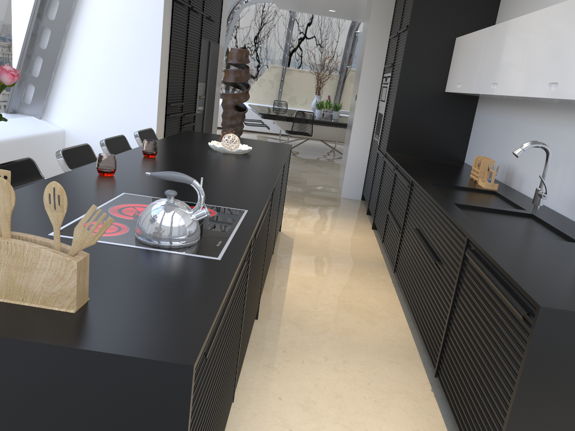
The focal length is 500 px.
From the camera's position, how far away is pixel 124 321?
3.73 feet

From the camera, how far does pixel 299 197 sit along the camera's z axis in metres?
6.40

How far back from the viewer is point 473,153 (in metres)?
4.92

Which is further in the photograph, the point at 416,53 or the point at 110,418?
the point at 416,53

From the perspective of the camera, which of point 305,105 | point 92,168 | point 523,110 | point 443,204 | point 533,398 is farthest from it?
point 305,105

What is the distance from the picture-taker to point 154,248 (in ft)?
5.25

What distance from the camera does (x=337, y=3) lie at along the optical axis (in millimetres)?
9213

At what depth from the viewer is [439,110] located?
5.03 m

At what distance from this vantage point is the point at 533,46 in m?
3.03

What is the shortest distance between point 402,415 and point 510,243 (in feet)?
3.08

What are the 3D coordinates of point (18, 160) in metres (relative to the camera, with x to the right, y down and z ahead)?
(-1.40, -0.29, 2.59)

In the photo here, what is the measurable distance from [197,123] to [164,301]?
574cm

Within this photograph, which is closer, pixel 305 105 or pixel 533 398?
pixel 533 398

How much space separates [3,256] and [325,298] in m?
2.58

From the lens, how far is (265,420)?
2.17 metres

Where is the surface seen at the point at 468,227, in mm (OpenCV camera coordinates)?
(885, 56, 2440)

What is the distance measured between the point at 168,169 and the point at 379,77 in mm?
4232

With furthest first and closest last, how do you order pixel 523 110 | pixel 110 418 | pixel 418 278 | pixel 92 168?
pixel 523 110 > pixel 418 278 > pixel 92 168 > pixel 110 418

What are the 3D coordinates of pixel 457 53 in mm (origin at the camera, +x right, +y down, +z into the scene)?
(1610, -1536, 4721)

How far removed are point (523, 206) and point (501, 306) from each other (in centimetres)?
151

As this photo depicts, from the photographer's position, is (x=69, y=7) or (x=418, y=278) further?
(x=69, y=7)

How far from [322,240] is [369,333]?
1.78 meters

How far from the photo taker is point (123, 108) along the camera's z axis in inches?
203
